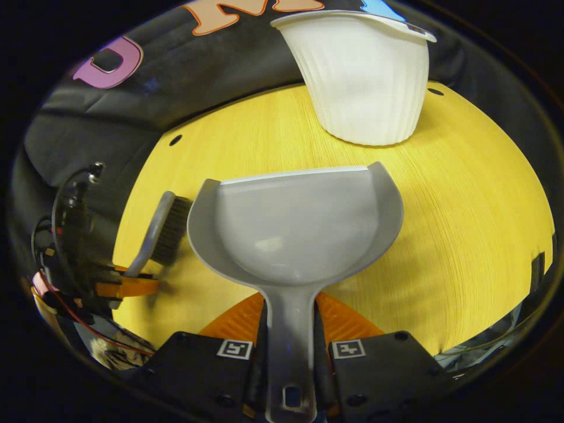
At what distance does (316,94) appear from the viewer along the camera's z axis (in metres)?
0.220

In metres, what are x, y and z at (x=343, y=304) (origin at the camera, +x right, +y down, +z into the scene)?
(0.042, 0.073, 0.111)

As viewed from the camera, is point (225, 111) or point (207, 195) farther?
point (225, 111)

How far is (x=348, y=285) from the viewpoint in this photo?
0.177 meters

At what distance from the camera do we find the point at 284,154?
11.81 inches

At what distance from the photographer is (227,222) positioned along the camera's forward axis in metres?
0.182

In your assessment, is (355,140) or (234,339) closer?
(234,339)

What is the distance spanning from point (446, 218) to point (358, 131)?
0.183 metres

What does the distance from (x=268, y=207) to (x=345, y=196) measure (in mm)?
76

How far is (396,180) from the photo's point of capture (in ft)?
0.714

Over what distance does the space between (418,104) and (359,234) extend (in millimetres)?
226

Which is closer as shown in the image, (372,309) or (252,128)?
(372,309)

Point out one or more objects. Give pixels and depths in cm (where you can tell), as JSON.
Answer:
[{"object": "dustpan", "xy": [295, 229], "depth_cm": 16.7}, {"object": "white ribbed bin", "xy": [363, 81], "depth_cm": 15.0}, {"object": "yellow wooden table", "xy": [477, 235]}]

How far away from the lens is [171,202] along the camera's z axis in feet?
0.852

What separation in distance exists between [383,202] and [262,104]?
447mm

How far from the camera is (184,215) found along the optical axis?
295 millimetres

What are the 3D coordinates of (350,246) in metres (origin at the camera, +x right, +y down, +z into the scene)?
(0.058, 0.034, 0.150)

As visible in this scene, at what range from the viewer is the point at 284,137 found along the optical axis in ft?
1.062
